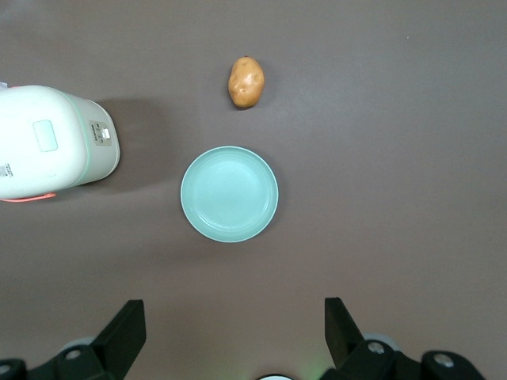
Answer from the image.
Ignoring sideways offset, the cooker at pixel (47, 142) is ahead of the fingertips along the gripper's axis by 30.7 centimetres.
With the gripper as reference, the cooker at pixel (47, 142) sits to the left.
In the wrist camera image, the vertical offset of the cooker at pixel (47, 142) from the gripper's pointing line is 8.6 centimetres up.
